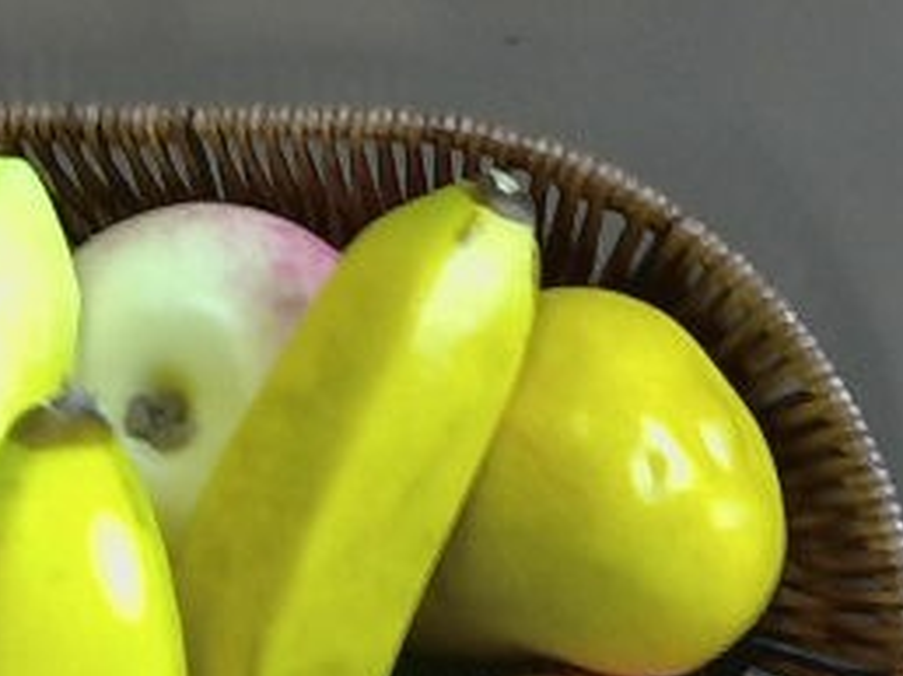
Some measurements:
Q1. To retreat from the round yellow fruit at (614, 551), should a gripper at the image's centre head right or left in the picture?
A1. left

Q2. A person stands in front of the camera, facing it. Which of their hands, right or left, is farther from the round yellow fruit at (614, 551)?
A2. right

